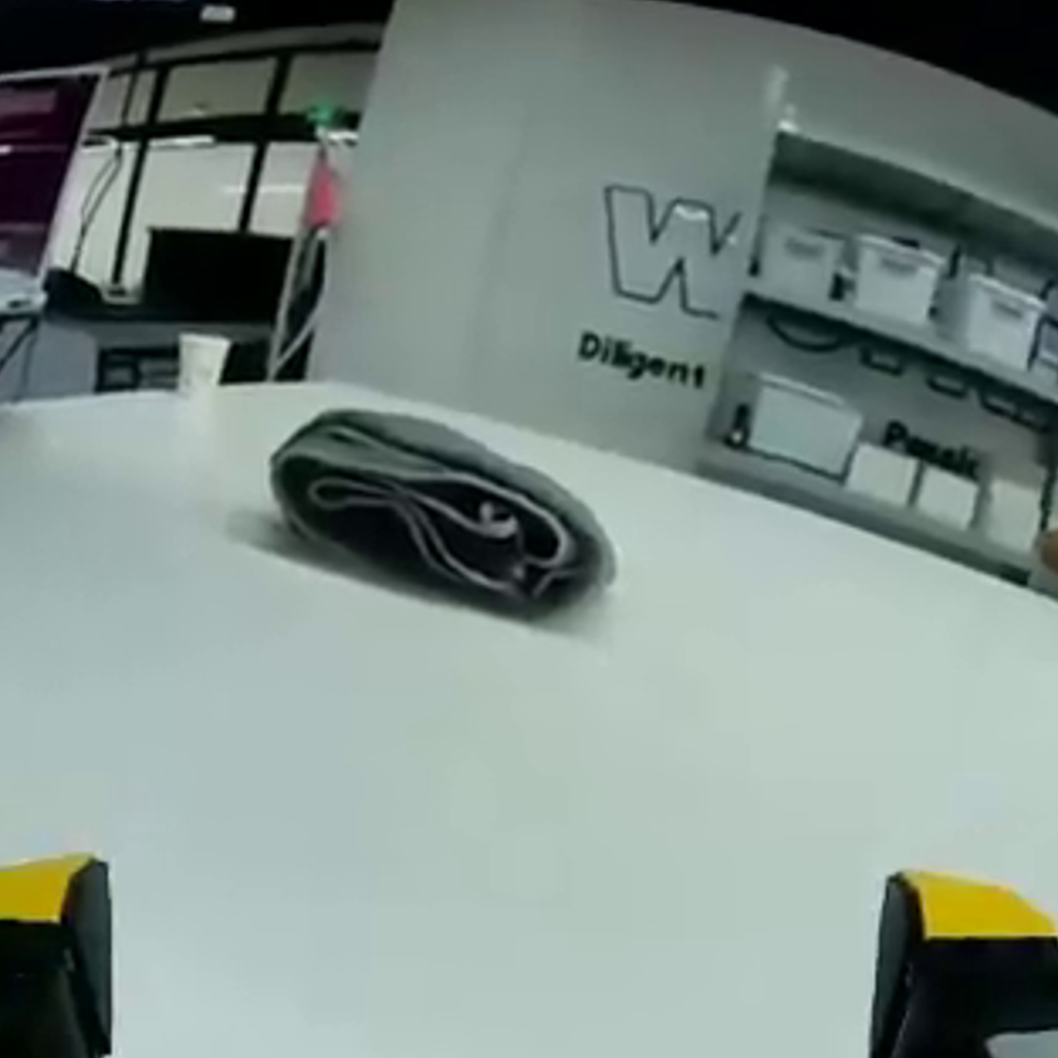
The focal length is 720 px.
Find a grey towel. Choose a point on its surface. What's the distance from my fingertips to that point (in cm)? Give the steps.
Where the fingertips would meet: at (530, 842), depth: about 12.8 cm
Grey towel: at (407, 495), depth: about 43.2 cm
Ahead = object depth - fingertip depth = 43.2 - 12.8 = 30.4 cm
Right of the fingertips: about -5.0 cm
Down from the fingertips: about -8.9 cm
Total distance = sqrt(ahead^2 + right^2 + down^2) = sqrt(30.4^2 + (-5.0)^2 + (-8.9)^2) = 32.1 cm
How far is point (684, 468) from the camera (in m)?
2.764
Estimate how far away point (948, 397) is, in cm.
232.9
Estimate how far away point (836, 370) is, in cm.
247.1
